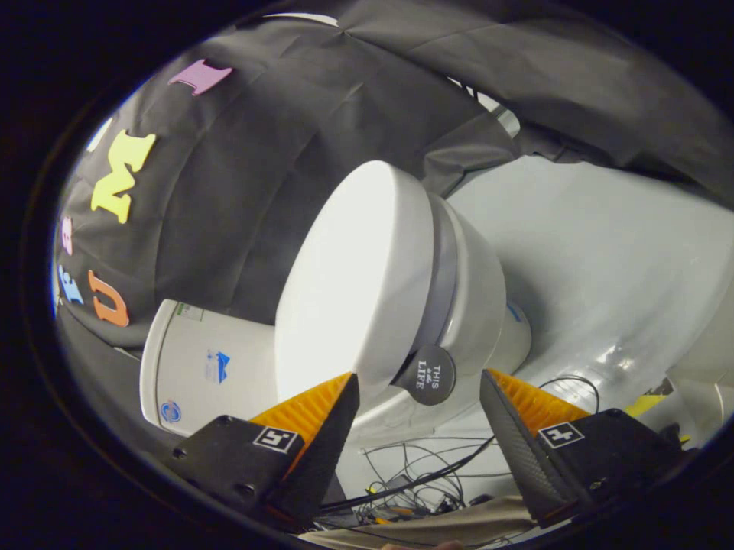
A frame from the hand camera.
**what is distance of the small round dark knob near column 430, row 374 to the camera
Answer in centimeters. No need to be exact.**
Estimated at 16cm.

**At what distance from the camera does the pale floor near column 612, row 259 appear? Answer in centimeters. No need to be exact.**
33cm from the camera.

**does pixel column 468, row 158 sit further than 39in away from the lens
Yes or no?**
No

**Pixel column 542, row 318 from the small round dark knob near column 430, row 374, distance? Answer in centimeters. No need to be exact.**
Close to 46cm.

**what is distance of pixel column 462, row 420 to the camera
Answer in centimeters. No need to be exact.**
Estimated at 50cm.

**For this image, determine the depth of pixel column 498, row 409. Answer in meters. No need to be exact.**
Estimated at 0.09m.

